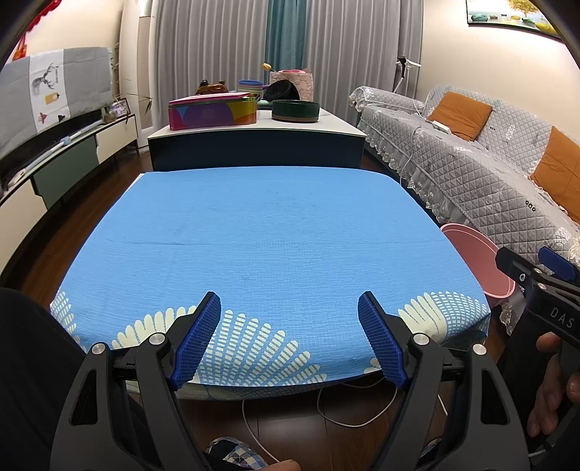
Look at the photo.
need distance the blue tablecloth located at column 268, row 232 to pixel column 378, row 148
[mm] about 1383 millimeters
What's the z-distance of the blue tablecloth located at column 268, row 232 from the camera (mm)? about 341 millimeters
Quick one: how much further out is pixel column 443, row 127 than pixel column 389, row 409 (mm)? about 744 millimeters
